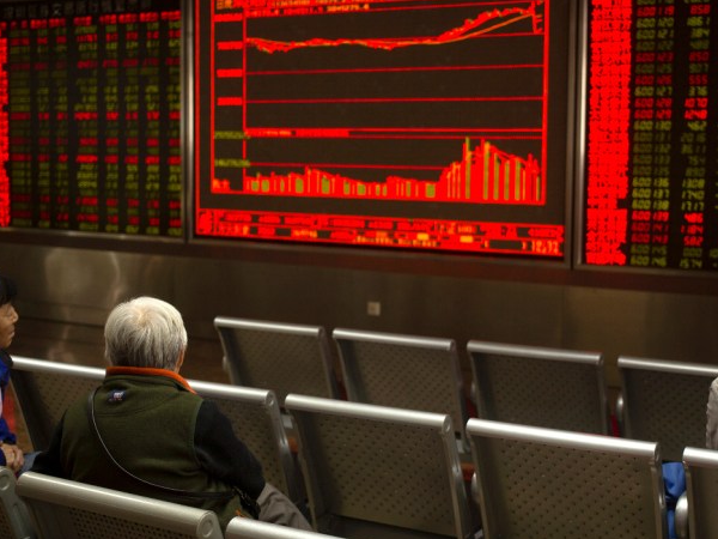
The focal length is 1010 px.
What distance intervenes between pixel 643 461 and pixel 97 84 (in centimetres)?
577

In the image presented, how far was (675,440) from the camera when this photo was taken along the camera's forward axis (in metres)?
3.10

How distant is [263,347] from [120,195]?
360cm

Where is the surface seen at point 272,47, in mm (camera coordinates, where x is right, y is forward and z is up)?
(-535, 6236, 1372)

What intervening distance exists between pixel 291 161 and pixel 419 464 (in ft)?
13.4

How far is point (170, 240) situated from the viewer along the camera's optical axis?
680 cm

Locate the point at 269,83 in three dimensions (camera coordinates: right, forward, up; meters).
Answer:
(-0.55, 6.26, 1.15)

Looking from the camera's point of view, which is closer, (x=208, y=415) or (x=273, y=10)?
(x=208, y=415)

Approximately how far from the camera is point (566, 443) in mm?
2094

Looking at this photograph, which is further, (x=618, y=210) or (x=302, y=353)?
(x=618, y=210)

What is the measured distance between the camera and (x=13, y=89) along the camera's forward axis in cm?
739

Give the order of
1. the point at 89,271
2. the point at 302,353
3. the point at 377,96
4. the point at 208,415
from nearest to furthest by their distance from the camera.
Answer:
the point at 208,415, the point at 302,353, the point at 377,96, the point at 89,271

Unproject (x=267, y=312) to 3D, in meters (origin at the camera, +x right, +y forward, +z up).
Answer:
(-0.58, 6.38, -0.27)

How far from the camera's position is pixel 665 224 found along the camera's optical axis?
510cm

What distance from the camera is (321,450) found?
2530 millimetres

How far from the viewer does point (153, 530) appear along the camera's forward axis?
170 cm

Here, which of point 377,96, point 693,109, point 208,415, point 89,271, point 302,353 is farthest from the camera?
point 89,271

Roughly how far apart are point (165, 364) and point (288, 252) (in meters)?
4.15

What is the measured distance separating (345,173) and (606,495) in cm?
409

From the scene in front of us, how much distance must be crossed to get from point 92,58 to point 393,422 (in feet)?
17.7

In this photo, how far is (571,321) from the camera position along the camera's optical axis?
5.39 metres

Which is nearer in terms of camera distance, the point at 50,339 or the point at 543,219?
the point at 543,219

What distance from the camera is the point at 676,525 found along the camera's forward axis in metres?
2.16
